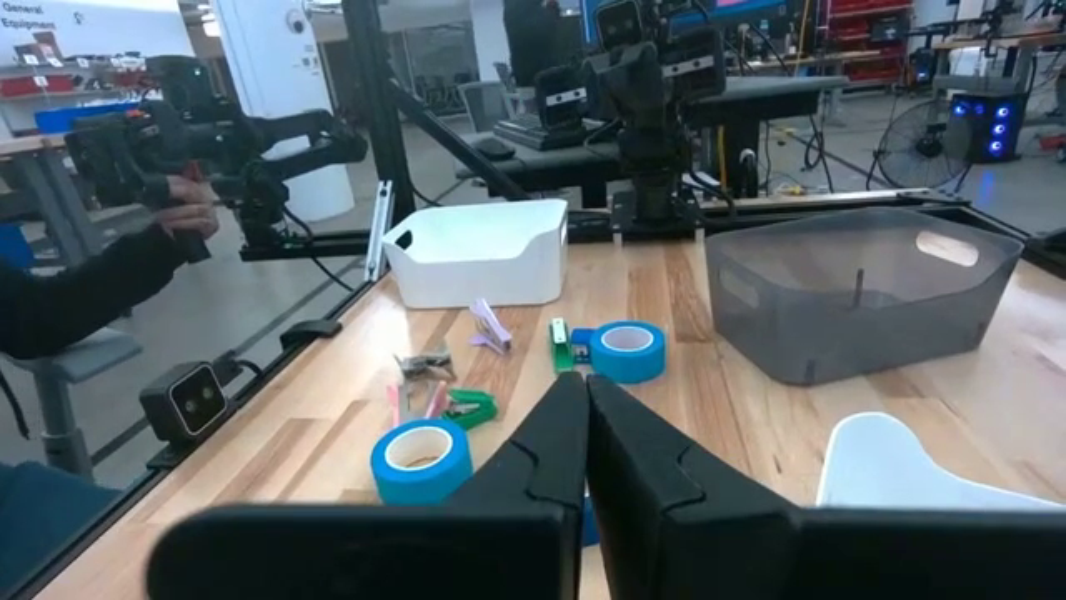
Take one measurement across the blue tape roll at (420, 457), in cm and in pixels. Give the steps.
Physical size ≈ 6.0 cm
Edge pixels: (372, 462), (470, 462)
Apparent size = 470 - 372 = 98 px
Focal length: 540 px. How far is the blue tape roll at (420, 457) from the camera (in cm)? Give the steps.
Distance from the camera = focal length × physical size / apparent size = 540 × 6.0 / 98 = 33.1 cm
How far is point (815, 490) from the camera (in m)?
0.31
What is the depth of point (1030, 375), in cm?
38.0
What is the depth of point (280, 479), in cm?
36.7
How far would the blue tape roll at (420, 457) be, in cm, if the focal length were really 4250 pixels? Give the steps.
Distance from the camera = focal length × physical size / apparent size = 4250 × 6.0 / 98 = 260.2 cm
